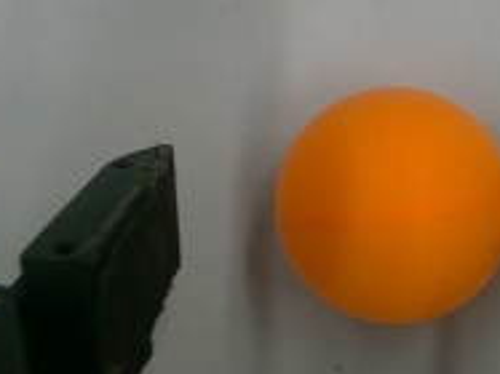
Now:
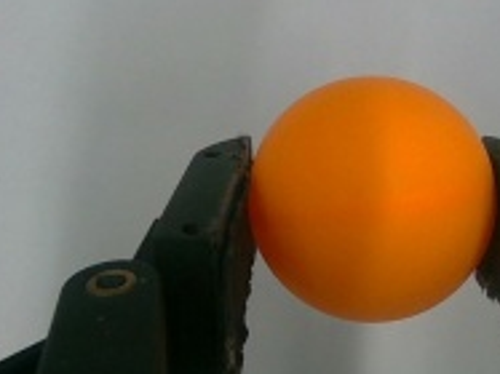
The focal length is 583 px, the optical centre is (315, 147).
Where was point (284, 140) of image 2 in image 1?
moved
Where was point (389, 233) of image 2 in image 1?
moved
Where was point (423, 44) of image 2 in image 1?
hidden
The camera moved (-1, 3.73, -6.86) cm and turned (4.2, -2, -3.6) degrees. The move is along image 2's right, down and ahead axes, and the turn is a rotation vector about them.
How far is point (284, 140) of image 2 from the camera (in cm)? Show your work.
Match in image 1: it moved, so can't triangulate
Depth ≈ 8.2 cm
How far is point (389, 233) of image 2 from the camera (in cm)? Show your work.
Match in image 1: it moved, so can't triangulate
Depth ≈ 7.3 cm
